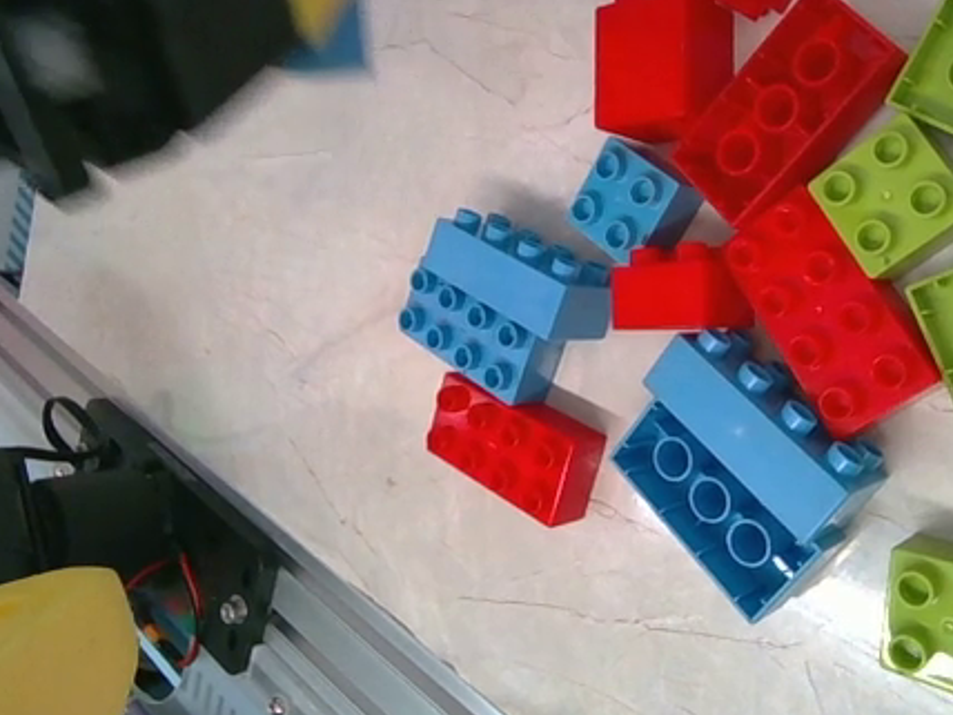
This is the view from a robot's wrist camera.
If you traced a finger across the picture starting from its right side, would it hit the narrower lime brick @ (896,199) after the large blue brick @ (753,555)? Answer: no
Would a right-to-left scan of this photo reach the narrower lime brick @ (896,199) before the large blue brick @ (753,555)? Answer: yes
